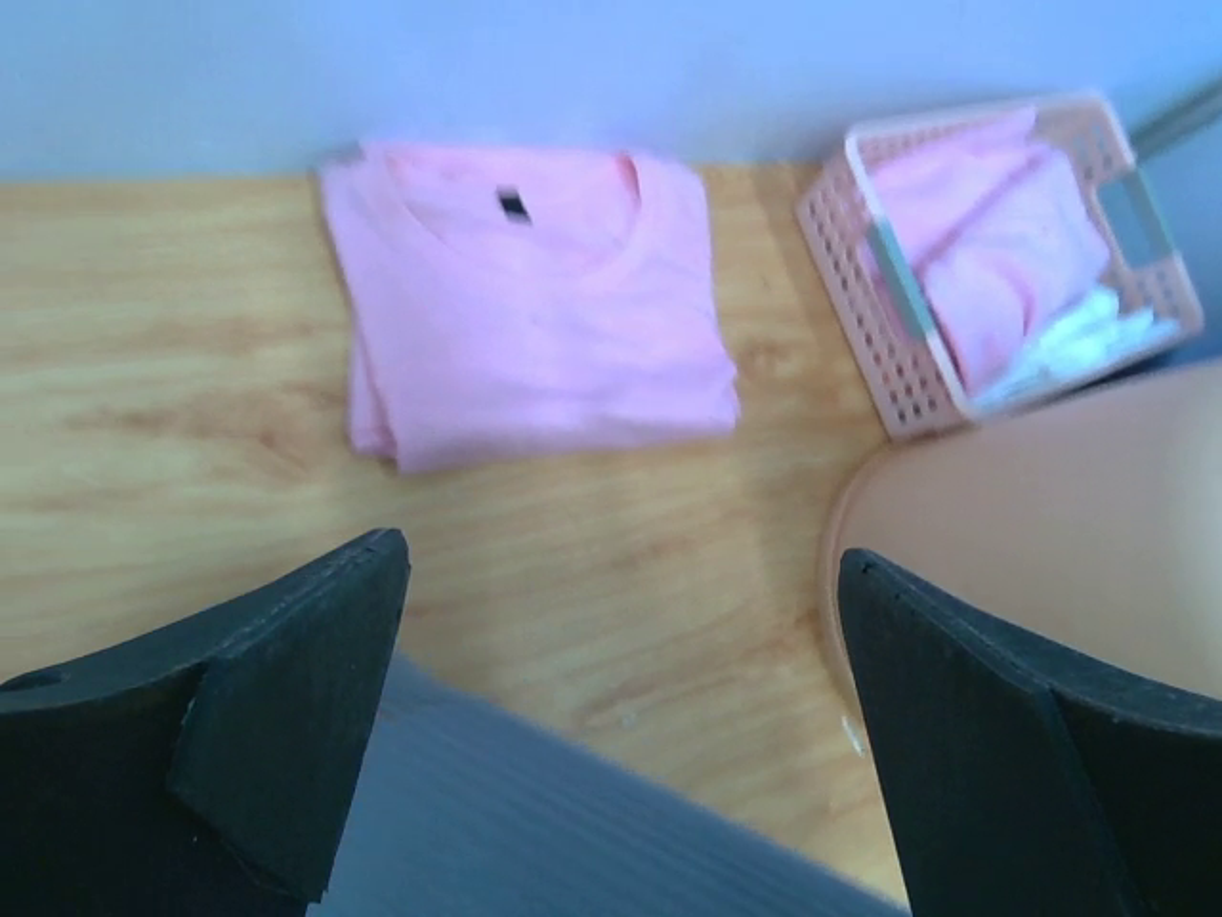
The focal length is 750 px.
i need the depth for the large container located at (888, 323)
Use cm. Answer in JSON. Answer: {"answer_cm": 50.4}
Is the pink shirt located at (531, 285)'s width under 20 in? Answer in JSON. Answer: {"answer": true}
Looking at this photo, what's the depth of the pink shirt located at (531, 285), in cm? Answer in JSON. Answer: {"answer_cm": 44.1}
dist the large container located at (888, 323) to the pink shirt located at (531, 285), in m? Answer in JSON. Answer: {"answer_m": 0.242}
